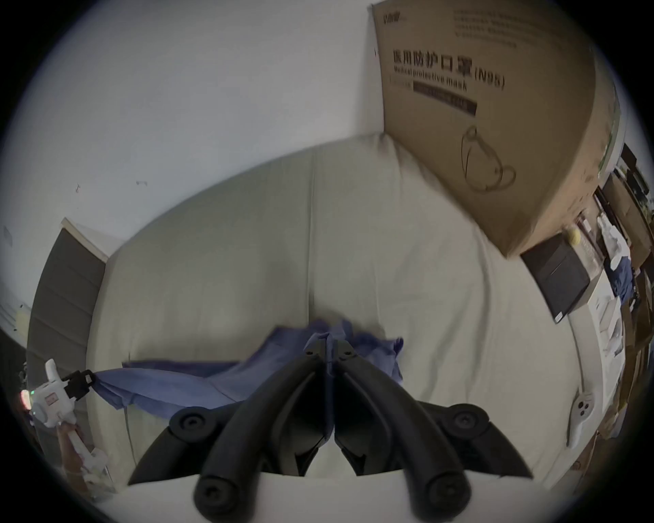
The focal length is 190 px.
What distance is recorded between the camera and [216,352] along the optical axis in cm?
26.0

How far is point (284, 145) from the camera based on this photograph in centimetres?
55.3

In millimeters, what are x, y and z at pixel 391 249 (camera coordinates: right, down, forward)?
(109, -22, 312)

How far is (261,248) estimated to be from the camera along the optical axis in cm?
36.0

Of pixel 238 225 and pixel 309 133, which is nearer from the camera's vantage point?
pixel 238 225

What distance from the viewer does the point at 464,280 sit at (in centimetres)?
25.8

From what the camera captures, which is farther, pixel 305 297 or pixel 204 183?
pixel 204 183

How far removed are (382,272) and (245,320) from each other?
23.0 cm

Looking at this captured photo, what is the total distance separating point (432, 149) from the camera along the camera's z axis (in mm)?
382

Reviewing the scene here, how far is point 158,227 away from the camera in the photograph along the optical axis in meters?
0.525

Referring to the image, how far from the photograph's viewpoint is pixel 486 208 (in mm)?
282

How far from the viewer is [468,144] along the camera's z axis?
0.860 ft

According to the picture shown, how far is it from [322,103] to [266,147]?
22.8 cm

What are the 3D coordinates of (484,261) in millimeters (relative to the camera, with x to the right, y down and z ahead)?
(275, -1, 267)

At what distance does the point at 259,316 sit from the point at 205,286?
0.493 ft

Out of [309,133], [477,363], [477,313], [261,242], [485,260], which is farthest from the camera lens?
[309,133]

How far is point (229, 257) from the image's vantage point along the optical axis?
1.192 feet

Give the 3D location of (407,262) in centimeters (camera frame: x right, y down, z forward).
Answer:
(13.0, 0.1, 29.3)

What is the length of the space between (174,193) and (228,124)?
1.109ft

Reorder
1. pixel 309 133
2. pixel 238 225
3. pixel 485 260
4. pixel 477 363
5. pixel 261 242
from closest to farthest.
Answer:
pixel 477 363, pixel 485 260, pixel 261 242, pixel 238 225, pixel 309 133

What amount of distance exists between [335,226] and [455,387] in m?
0.326

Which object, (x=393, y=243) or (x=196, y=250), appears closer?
(x=393, y=243)

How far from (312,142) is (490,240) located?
58.4cm
